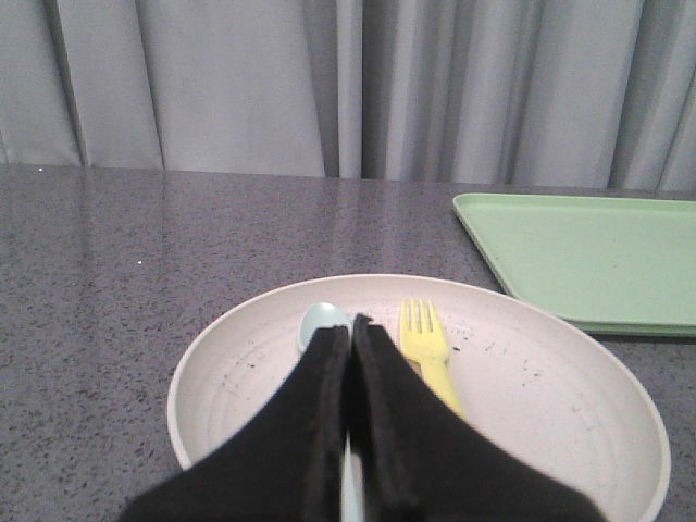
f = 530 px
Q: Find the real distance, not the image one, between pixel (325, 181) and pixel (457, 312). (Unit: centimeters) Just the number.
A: 35.2
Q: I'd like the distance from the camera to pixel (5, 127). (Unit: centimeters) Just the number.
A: 62.5
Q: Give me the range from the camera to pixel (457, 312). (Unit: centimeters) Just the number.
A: 31.7
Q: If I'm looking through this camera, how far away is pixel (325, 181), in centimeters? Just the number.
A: 63.8
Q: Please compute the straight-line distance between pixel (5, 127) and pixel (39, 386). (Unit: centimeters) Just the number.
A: 48.7
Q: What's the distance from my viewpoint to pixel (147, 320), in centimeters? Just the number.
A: 31.8
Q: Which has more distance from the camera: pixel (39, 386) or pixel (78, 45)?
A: pixel (78, 45)
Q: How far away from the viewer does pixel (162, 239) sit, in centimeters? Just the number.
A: 43.9
